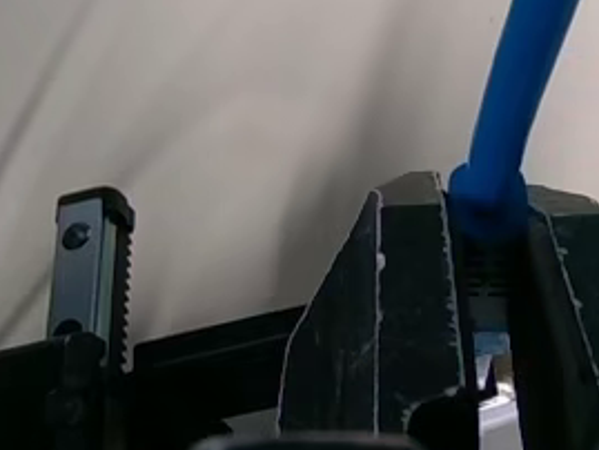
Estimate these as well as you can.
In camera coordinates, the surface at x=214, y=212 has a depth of 0.219 metres.
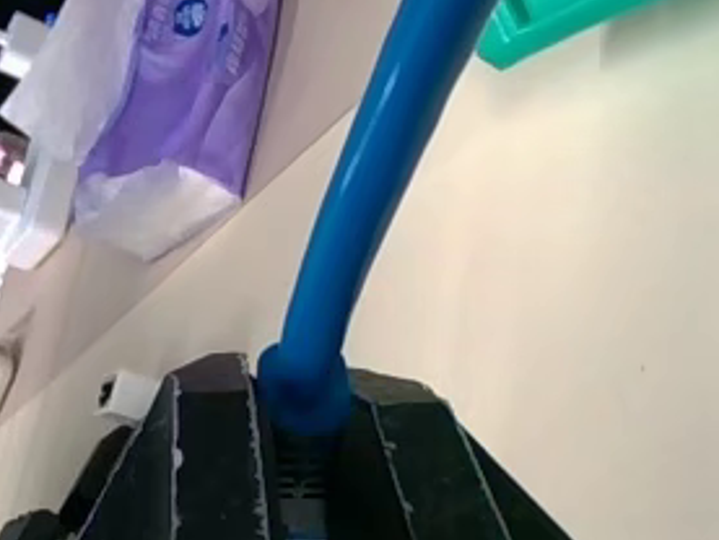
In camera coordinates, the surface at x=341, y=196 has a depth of 0.079 metres.
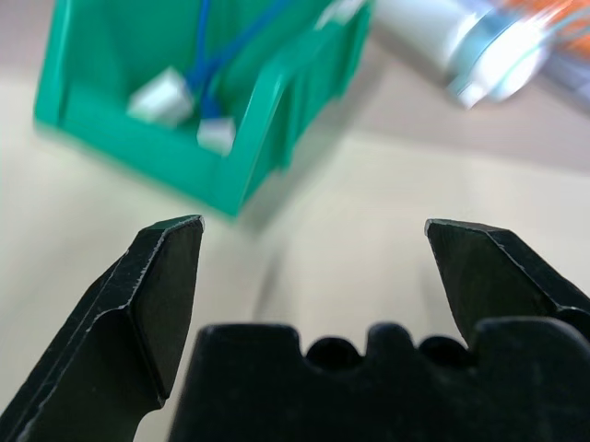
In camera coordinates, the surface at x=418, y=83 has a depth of 0.263 metres.
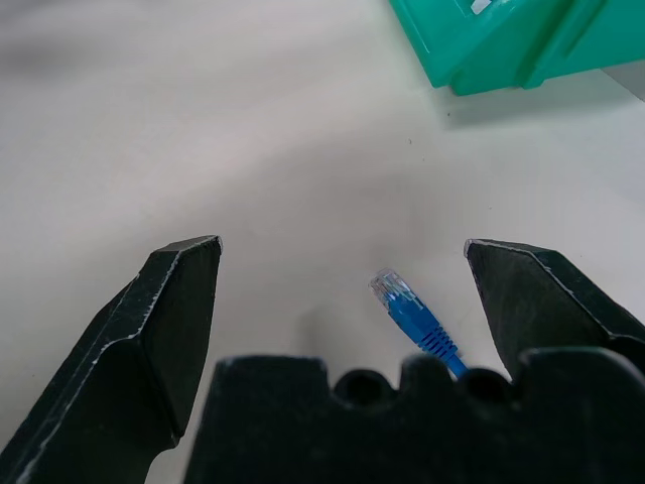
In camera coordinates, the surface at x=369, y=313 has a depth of 0.148 metres.
